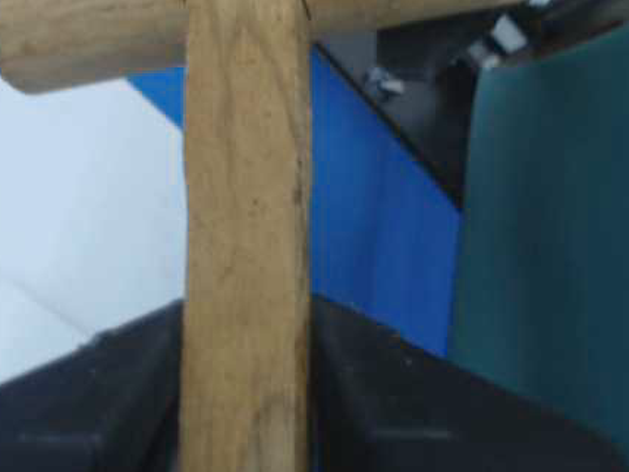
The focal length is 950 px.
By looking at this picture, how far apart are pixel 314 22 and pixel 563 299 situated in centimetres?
33.1

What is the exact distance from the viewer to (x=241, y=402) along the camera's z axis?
0.373ft

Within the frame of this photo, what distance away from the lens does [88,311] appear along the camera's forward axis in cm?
37.4

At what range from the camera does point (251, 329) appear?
11.5 centimetres

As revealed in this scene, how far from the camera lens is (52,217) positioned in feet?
1.247

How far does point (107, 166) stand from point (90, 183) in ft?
0.050

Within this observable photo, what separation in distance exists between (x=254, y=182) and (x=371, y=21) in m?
0.035

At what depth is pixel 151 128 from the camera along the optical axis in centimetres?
44.5

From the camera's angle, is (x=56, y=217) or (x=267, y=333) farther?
(x=56, y=217)

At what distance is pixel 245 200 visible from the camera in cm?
11.8

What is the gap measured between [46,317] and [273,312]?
0.262 meters

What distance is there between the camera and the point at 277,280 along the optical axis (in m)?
0.116

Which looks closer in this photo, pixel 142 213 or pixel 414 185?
pixel 142 213

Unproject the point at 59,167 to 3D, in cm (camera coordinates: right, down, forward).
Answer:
(-10.6, -2.9, 39.3)

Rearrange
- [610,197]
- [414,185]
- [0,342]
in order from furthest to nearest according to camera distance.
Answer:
[414,185] → [610,197] → [0,342]

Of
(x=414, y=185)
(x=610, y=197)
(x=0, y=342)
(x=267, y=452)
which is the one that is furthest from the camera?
(x=414, y=185)

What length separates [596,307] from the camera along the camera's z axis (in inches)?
16.75

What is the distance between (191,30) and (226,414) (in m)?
0.049

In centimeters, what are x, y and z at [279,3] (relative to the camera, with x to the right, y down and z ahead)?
(-0.5, -2.9, 12.3)

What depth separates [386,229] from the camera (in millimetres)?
556

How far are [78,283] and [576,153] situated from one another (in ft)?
0.804

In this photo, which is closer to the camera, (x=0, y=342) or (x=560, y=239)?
(x=0, y=342)

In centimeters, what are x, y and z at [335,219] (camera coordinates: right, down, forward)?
(1.1, -0.9, 52.3)
